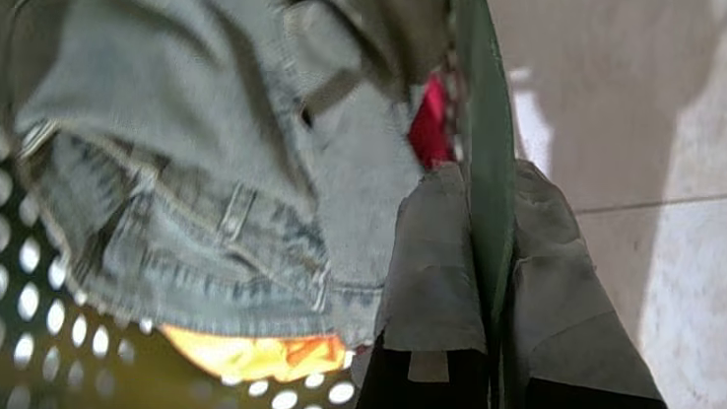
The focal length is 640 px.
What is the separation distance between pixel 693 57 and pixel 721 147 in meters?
0.074

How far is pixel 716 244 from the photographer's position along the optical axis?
0.484 metres

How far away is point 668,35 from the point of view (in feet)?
1.406

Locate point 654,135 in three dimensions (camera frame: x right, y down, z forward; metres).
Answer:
(0.217, -0.051, 0.454)

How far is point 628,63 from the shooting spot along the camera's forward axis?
1.433 ft

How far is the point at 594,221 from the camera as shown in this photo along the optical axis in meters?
0.481

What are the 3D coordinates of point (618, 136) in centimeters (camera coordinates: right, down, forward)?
(18.9, -5.0, 45.6)

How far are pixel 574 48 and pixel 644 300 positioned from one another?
0.217 metres

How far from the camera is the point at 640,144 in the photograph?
17.99 inches

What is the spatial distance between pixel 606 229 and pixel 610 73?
0.399 ft

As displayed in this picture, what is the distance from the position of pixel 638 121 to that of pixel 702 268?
0.462 ft

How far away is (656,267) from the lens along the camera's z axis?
49.3 centimetres

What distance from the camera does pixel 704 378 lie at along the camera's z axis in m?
0.529

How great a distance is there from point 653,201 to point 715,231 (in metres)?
0.061

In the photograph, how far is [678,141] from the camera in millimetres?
455

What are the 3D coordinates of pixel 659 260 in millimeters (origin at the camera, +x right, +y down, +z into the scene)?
(239, 45, 490)

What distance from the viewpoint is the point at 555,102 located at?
0.449 metres
